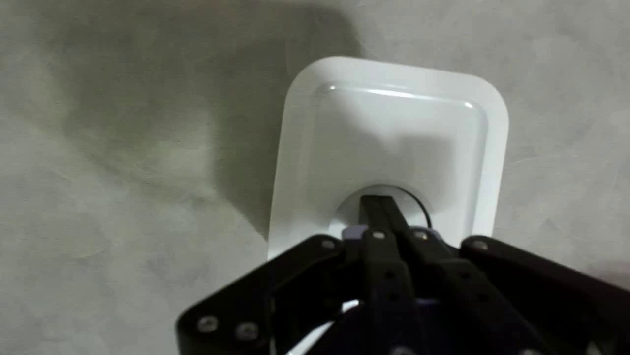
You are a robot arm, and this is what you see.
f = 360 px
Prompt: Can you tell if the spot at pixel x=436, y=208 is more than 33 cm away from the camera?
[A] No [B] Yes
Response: [A]

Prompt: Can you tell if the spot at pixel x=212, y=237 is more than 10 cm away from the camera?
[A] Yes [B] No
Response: [A]

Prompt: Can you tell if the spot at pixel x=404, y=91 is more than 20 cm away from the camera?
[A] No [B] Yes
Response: [A]

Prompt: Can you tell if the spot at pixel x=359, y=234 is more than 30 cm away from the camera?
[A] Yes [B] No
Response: [B]

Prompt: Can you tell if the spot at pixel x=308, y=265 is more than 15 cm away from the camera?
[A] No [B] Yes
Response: [A]

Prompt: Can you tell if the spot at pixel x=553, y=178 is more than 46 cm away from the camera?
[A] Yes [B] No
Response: [B]

